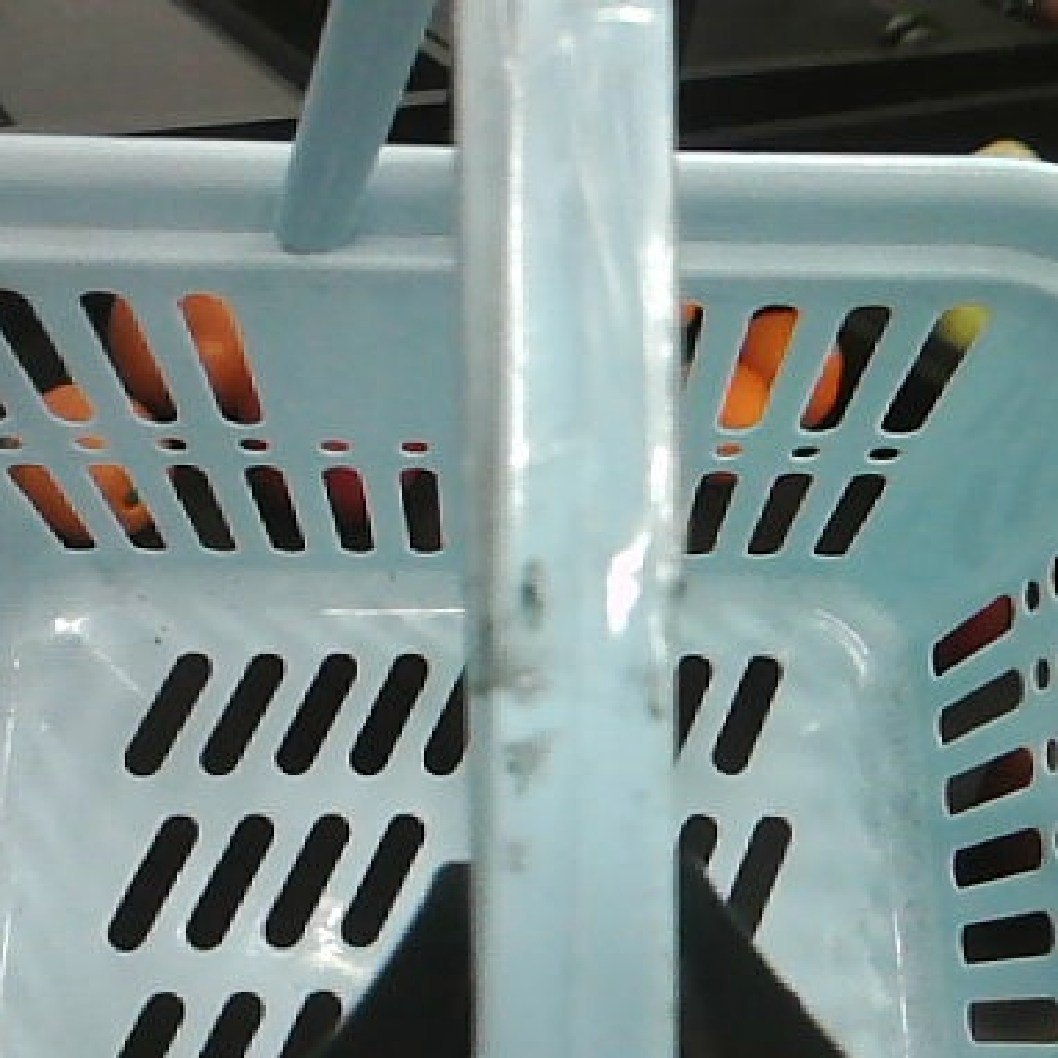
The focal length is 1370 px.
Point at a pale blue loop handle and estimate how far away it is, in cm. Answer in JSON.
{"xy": [366, 54], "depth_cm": 17.3}
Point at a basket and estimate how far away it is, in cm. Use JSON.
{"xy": [90, 790], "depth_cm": 32.6}
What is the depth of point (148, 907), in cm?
32.0
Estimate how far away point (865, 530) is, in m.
0.324
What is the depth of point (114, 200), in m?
0.220
